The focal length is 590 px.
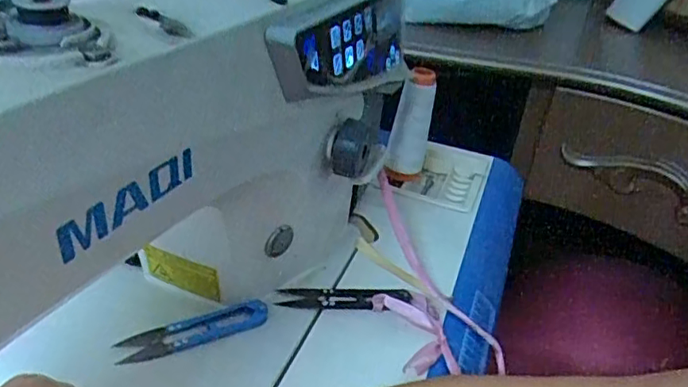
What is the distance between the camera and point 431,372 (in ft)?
1.314

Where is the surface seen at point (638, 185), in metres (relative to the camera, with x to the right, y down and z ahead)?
(0.393, -0.011, 0.784)

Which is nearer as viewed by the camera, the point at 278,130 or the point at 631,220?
the point at 278,130

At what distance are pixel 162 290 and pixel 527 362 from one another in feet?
2.213

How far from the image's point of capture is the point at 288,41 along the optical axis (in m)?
0.328

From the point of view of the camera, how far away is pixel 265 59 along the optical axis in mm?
322

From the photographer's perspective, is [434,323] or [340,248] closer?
[434,323]

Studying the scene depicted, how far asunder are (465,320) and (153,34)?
308 millimetres

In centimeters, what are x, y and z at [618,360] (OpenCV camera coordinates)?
(40.5, 24.7, 86.7)

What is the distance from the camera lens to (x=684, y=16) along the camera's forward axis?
2.913 ft

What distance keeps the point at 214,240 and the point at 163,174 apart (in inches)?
4.71

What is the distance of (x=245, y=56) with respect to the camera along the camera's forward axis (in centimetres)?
30.7

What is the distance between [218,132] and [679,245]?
686 mm

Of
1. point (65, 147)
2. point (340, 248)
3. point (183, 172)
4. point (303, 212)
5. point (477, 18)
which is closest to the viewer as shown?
point (65, 147)

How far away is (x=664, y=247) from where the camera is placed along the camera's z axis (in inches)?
30.74

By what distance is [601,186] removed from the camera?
81.9 centimetres

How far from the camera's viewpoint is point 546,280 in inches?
34.94

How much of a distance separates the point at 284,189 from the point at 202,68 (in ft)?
0.405

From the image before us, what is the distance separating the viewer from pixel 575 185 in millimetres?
829

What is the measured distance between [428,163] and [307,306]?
0.877ft

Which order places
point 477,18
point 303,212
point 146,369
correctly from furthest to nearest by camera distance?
point 477,18, point 303,212, point 146,369

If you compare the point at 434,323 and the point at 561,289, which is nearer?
the point at 434,323

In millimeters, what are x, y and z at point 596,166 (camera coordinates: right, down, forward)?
(346, -36, 806)
